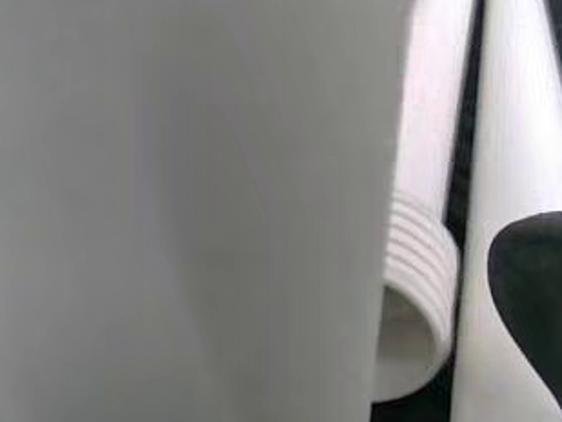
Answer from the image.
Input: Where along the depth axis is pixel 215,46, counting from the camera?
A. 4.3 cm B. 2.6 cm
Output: A
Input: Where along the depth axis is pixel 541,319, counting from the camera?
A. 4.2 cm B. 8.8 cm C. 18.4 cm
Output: B
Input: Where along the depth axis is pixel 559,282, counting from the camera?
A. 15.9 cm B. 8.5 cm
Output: B
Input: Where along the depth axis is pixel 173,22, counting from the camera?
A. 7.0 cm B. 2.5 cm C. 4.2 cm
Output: C
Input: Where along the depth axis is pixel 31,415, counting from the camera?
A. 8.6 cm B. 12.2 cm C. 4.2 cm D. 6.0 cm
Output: D
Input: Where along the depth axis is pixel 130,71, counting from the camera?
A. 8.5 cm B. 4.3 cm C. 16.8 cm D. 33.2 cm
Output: B
